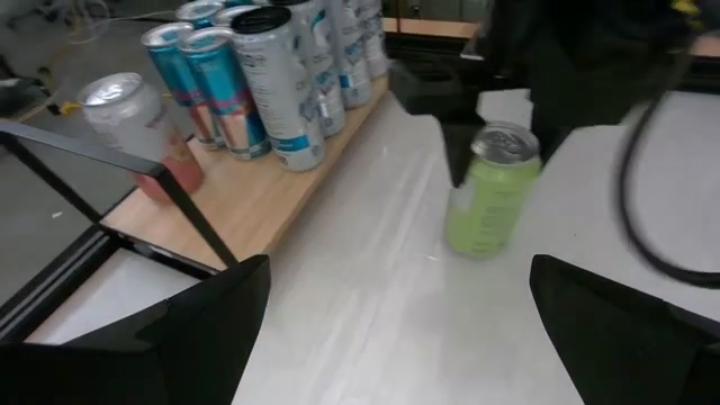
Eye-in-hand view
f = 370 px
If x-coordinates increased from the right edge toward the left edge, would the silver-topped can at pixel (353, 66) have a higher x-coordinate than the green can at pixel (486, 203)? yes
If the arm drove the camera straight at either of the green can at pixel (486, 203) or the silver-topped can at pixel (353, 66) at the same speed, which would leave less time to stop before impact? the green can
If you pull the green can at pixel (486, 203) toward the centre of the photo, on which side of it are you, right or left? left
